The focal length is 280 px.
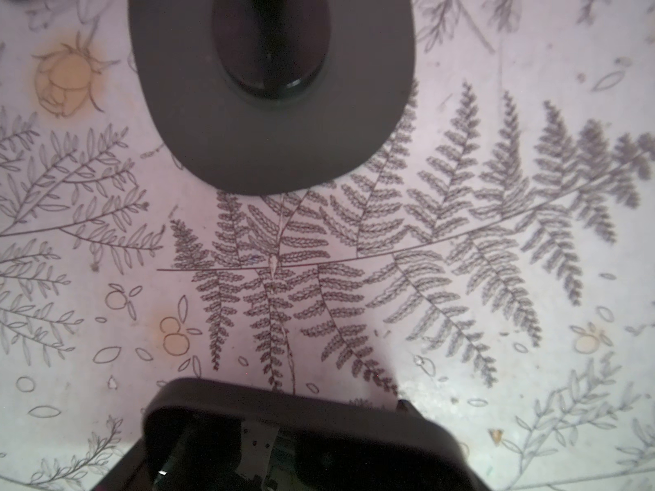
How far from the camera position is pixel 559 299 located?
102mm

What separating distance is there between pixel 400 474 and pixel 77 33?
15.8 centimetres

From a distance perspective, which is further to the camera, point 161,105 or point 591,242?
point 591,242

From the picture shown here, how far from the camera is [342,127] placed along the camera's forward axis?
8.7 cm

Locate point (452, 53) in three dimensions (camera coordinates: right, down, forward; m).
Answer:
(0.036, -0.053, 0.090)

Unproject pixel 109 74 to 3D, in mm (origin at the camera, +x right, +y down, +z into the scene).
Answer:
(-67, -49, 78)

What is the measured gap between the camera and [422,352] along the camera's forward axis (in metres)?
0.099

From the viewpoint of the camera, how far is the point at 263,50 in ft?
0.253

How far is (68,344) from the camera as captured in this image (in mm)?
83

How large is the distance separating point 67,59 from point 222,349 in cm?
9.7

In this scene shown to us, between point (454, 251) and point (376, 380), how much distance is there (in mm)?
49

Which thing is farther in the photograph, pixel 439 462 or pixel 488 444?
pixel 488 444

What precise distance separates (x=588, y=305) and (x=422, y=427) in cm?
6.9

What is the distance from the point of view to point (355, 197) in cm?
9.1

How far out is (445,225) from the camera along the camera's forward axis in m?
0.095

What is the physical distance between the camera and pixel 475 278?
0.322 ft
